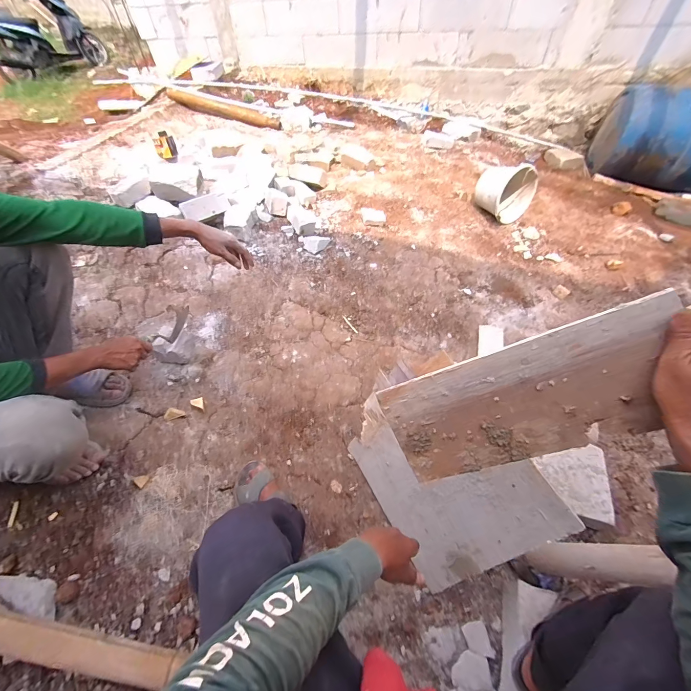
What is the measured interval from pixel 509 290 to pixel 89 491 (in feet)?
5.288

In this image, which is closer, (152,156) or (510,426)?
(510,426)

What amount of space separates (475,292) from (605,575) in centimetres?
102.3

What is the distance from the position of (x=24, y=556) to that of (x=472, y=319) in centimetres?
146.3

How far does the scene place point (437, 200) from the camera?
1.916m

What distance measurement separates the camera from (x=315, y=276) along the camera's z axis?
1.416 metres

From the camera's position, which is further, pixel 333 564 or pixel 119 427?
pixel 119 427

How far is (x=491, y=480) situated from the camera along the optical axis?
623 mm

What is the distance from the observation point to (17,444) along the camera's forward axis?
0.560 metres

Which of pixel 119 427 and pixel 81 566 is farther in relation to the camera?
pixel 119 427

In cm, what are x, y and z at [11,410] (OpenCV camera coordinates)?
(-58.4, 11.4, 59.0)

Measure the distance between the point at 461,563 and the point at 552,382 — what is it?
538mm

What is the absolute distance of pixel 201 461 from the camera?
0.916 metres

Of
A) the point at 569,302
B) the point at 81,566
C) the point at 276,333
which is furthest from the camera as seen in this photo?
the point at 569,302

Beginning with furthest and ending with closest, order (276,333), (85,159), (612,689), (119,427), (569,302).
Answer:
(85,159) > (569,302) > (276,333) > (119,427) > (612,689)

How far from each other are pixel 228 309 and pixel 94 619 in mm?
916

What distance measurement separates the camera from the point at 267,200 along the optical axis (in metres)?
1.686

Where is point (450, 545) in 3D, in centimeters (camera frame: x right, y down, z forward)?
(22.6, 43.1, 73.0)

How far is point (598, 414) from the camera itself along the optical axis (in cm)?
37.6

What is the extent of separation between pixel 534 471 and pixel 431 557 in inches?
15.03

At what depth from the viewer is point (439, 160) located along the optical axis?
2231mm

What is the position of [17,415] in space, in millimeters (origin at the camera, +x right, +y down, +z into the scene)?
(-564, 121, 582)

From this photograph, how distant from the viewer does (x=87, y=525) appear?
0.825 m
